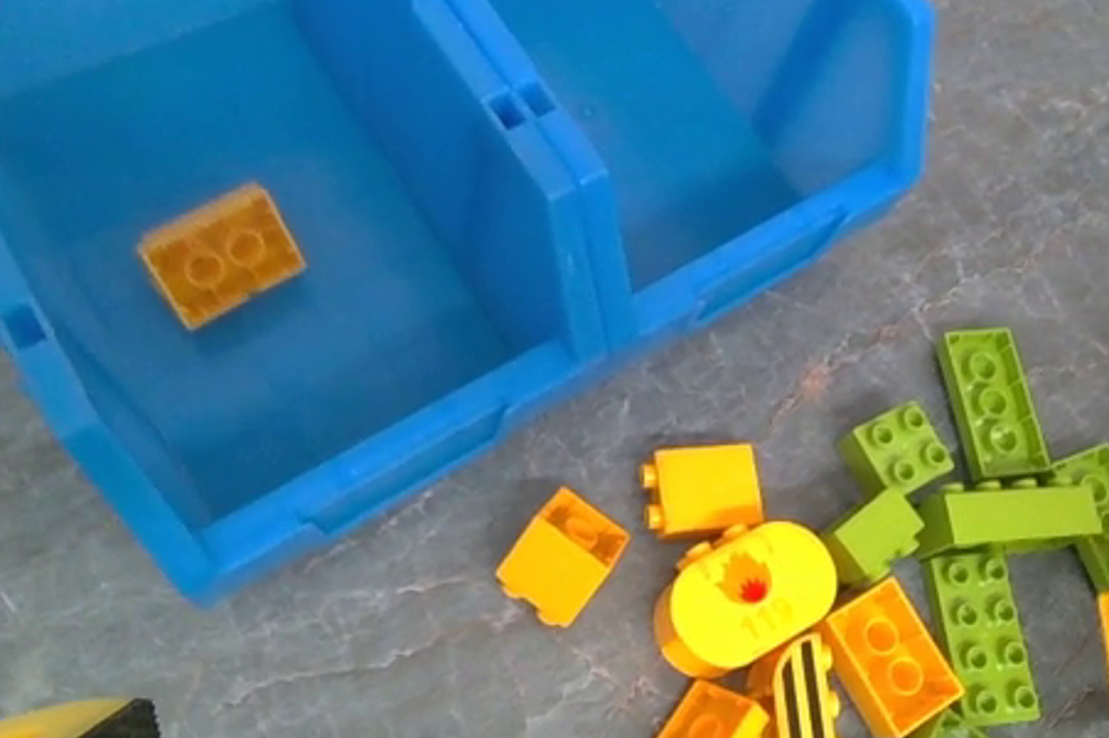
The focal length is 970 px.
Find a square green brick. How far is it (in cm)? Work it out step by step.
Pixel: (893, 448)
Endpoints: (854, 475), (936, 431)
Size in the image = sqrt((936 - 854)^2 + (475 - 431)^2) = 93 px
True size: about 3.7 cm
Depth = focal length * true size / size in the image = 970 * 3.7 / 93 = 38.6 cm
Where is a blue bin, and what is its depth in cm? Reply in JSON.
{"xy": [697, 79], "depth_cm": 44.5}
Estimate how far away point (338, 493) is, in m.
0.296
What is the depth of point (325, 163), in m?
0.391
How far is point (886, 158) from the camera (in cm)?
37.8
